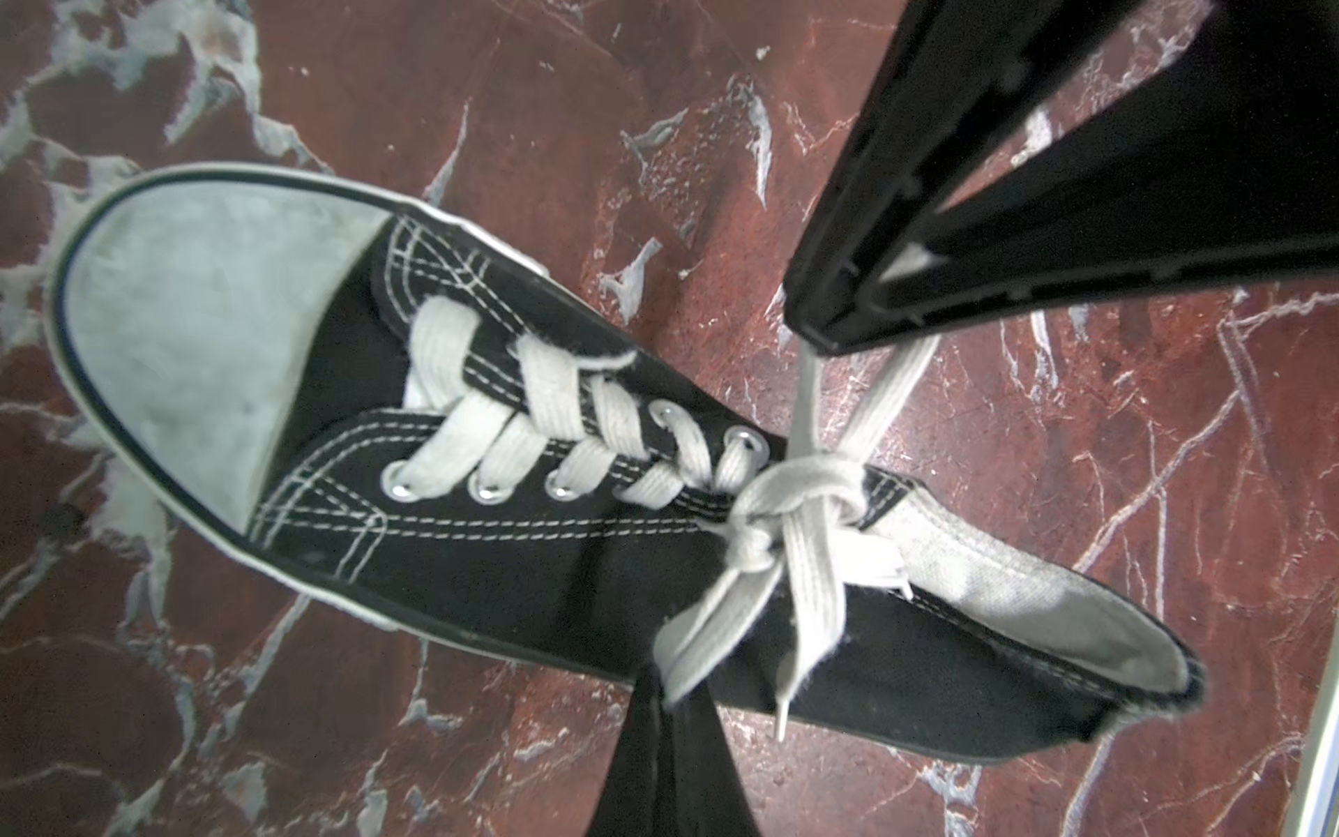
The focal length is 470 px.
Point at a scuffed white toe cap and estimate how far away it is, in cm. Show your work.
Pixel: (206, 271)
Edges: (135, 440), (253, 183)
Apparent size = √((253 - 135)² + (440 - 183)²) = 283 px
True size ≈ 5.3 cm
Depth = focal length × true size / apparent size = 470 × 5.3 / 283 = 8.8 cm
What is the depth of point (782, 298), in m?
0.153
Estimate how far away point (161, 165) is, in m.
0.124
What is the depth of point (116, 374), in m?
0.088
